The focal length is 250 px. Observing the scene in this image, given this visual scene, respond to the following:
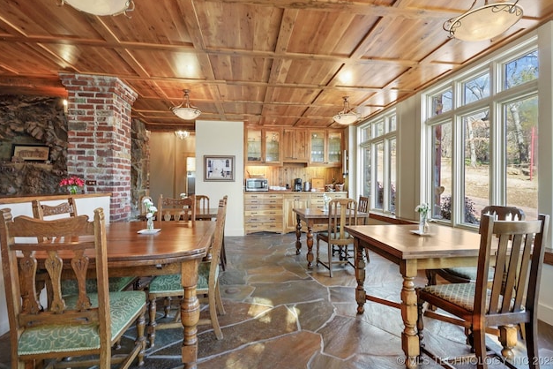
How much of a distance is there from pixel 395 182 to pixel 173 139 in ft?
21.9

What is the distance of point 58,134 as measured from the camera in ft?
16.7

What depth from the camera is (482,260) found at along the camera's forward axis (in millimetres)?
1279

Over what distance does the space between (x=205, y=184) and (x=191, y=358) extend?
4310 mm

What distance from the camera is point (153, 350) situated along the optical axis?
177cm

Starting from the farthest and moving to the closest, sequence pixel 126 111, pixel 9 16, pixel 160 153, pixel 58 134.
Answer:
1. pixel 160 153
2. pixel 58 134
3. pixel 126 111
4. pixel 9 16

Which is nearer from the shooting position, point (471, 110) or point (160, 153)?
point (471, 110)

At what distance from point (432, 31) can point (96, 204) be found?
4.07 m

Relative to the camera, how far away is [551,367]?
5.23 feet

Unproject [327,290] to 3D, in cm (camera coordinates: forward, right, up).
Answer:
(276, 55, -115)

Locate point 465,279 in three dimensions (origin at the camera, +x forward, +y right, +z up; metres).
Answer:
(1.92, 1.42, -0.71)

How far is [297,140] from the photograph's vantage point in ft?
20.7

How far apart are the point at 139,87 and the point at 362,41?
314 centimetres

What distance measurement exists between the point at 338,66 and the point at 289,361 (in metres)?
3.04

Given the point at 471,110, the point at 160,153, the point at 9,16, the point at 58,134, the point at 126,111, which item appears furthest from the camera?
the point at 160,153

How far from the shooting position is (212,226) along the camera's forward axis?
2.28m

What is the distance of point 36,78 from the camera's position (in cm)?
347

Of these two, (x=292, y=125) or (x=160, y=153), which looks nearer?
(x=292, y=125)

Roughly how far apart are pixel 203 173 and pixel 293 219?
2274mm

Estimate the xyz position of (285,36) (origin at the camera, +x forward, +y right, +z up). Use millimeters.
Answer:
(2420, 84, 1412)

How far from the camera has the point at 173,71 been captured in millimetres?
3207

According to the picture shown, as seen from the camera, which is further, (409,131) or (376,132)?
(376,132)

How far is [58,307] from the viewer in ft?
3.72
